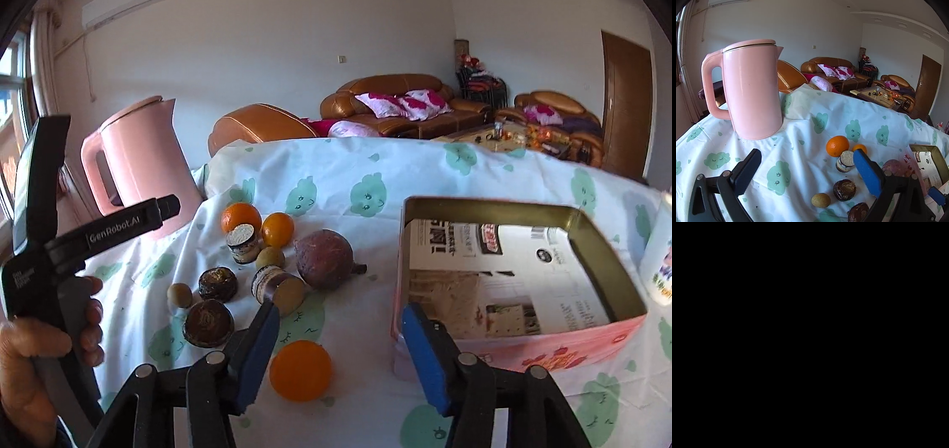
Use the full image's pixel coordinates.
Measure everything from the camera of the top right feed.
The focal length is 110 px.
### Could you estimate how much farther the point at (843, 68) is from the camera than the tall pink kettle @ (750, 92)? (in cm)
263.9

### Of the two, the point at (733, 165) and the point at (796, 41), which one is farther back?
point at (796, 41)

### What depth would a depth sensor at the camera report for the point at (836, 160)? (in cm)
20.7

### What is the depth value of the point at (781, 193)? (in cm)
12.3

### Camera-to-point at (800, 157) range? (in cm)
18.8

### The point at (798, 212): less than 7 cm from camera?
No.

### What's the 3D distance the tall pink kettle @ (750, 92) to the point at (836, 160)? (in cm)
22.0

